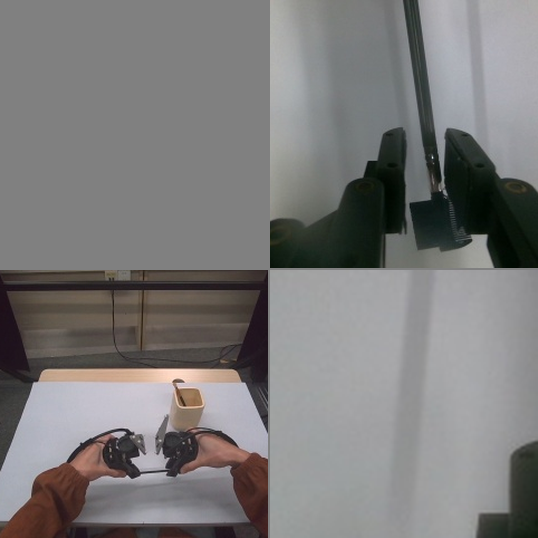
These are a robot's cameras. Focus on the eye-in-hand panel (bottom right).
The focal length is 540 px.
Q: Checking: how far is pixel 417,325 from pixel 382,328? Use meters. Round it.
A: 0.01 meters
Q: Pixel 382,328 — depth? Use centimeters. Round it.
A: 16 centimeters
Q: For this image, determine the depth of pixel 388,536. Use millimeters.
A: 147 millimeters
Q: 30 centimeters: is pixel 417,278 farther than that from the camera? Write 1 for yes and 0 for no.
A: 0
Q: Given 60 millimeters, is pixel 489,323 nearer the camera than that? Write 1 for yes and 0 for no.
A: 0
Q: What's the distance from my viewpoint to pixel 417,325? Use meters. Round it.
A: 0.16 meters
